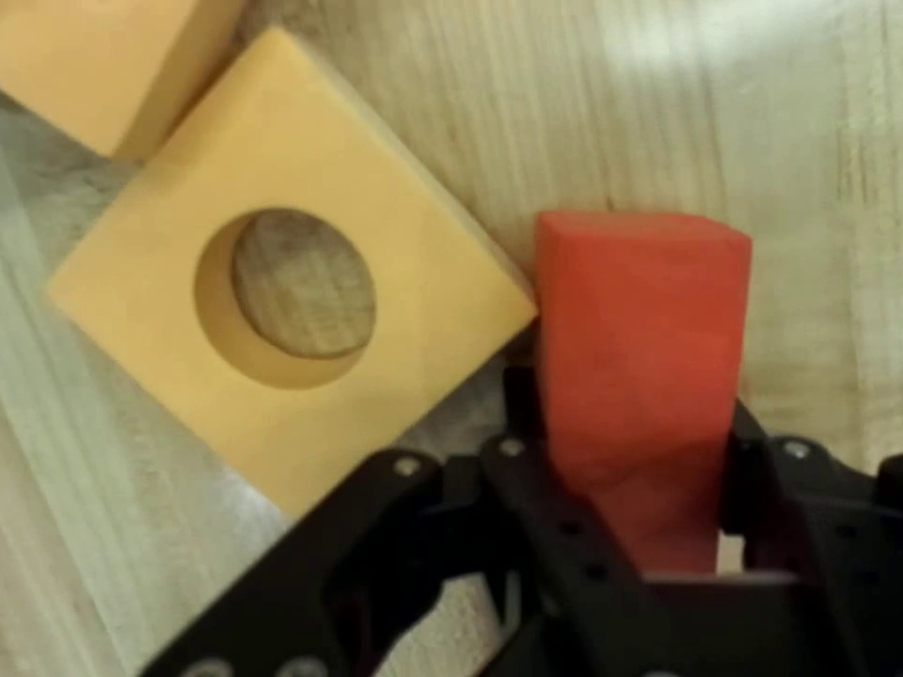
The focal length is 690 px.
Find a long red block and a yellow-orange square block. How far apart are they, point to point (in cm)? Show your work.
Long red block: at (643, 330), depth ≈ 13.3 cm
Yellow-orange square block: at (432, 310), depth ≈ 14.3 cm
Difference across the image ≈ 4.2 cm
Depth difference = 14.3 - 13.3 = 1.0 cm
Straight-line distance = √(difference across the image² + depth difference²) = √(4.2² + 1.0²) = 4.3 cm
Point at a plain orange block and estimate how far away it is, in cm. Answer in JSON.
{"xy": [66, 66], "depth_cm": 12.0}
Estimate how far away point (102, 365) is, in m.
0.171
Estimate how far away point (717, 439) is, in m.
0.139
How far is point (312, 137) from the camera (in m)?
0.133
